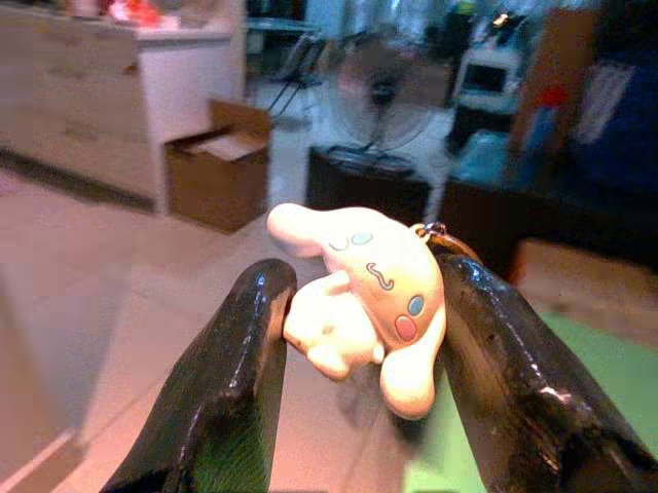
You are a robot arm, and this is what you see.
I'm wondering how far the surface at <612, 413> is from the surface at <329, 454>. Measure in cm.
94.3 cm
Is the camera closer to the surface at <460, 179> than to the surface at <464, 413>? Write 1 for yes and 0 for no.
0
What distance separates the surface at <572, 214> from the camera? Measure in cm.
85.6 cm
